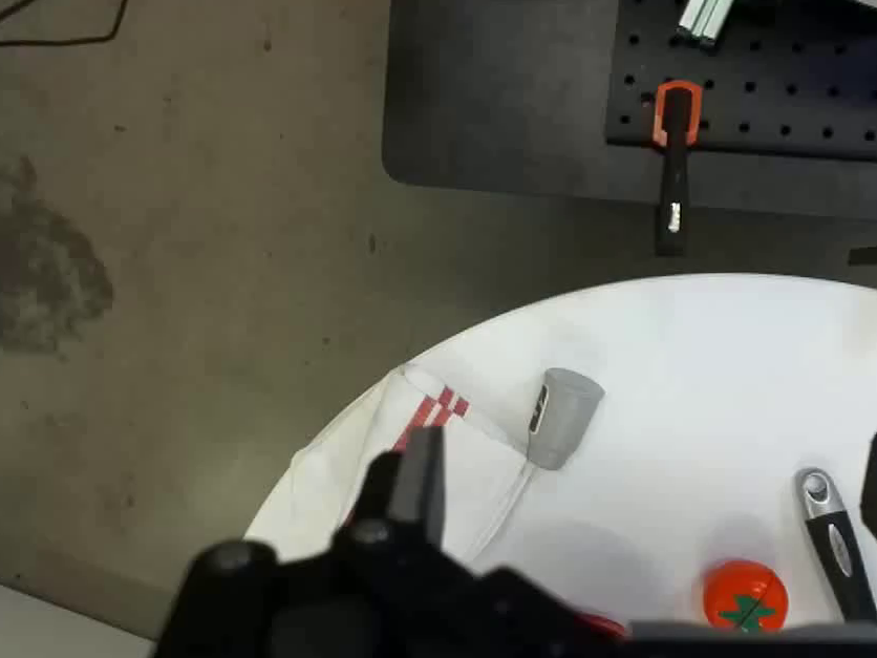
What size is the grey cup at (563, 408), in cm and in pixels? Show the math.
Real size ≈ 7.8 cm
Edges: (538, 466), (579, 373)
Size in the image = √((579 − 538)² + (466 − 373)²) = 102 px
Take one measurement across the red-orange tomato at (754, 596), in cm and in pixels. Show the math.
Real size ≈ 6.1 cm
Edges: (702, 596), (787, 596)
Size in the image = 787 − 702 = 85 px
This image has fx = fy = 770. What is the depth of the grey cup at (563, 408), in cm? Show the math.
Depth = focal length × real size / size in the image = 770 × 7.8 / 102 = 58.9 cm
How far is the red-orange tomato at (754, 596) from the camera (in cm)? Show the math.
Depth = focal length × real size / size in the image = 770 × 6.1 / 85 = 55.3 cm
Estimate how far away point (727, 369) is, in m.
0.575
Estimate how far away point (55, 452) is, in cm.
157.7
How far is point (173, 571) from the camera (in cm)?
156.3
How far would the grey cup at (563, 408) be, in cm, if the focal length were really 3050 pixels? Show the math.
Depth = focal length × real size / size in the image = 3050 × 7.8 / 102 = 233.2 cm
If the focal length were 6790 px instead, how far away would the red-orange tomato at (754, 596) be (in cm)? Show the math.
Depth = focal length × real size / size in the image = 6790 × 6.1 / 85 = 487.3 cm
